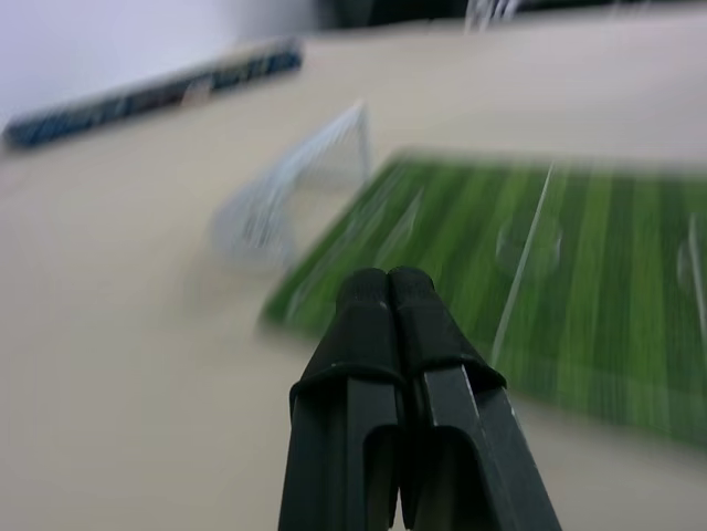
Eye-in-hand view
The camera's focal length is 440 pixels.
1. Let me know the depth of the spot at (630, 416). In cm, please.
14.8 centimetres
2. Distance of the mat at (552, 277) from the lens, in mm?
208 millimetres
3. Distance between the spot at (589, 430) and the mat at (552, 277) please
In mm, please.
81 millimetres
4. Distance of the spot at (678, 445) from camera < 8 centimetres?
No
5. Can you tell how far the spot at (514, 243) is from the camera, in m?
0.234 metres
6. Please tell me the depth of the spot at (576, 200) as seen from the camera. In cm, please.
25.3 centimetres
